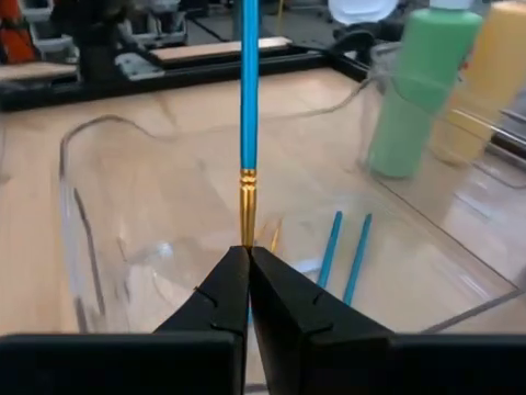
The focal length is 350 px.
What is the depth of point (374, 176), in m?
0.344
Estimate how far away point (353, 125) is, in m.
0.425
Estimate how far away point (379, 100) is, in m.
0.322
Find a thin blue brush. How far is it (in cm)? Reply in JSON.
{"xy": [350, 289], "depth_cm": 23.9}
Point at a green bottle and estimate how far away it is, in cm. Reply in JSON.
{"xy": [443, 25], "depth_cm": 25.5}
